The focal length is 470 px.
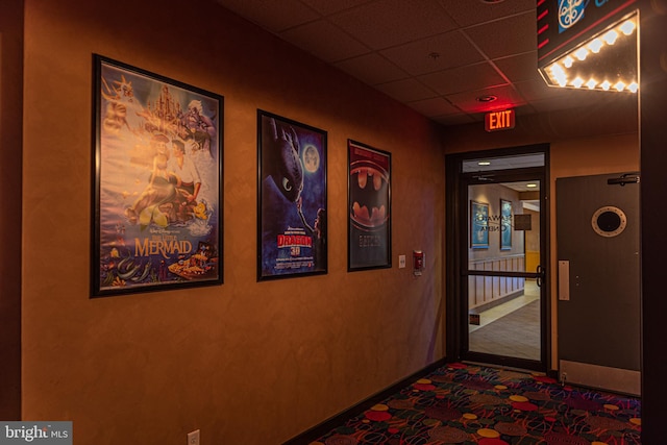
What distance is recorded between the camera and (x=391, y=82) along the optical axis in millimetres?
4410

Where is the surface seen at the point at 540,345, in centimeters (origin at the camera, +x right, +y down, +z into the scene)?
(253, 151, 571)

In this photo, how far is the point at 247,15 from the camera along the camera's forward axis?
10.1ft

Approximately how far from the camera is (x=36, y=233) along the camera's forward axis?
2.08 meters

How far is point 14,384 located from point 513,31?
3.59 m

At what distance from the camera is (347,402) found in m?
4.14

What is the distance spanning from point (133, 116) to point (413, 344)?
3877 millimetres

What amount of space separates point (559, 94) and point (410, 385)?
11.2 ft

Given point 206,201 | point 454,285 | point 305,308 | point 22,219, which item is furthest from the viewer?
point 454,285

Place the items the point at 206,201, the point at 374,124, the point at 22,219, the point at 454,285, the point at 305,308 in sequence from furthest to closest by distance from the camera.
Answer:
the point at 454,285 → the point at 374,124 → the point at 305,308 → the point at 206,201 → the point at 22,219

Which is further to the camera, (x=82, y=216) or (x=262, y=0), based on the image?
(x=262, y=0)

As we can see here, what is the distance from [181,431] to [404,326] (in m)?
2.88

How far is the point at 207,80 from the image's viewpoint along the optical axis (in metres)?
2.90

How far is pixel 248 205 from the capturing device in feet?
10.4

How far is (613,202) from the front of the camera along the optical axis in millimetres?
5008

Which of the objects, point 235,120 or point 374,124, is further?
point 374,124

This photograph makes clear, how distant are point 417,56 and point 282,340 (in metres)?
2.47

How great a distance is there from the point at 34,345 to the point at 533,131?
5.26 meters

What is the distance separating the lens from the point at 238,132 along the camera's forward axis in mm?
3100

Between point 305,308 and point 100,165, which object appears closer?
point 100,165

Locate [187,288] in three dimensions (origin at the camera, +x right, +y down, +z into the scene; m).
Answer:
(-0.86, 0.39, 2.75)

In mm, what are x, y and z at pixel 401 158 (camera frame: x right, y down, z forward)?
(745, -694, 5082)

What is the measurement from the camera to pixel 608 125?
5.04 meters
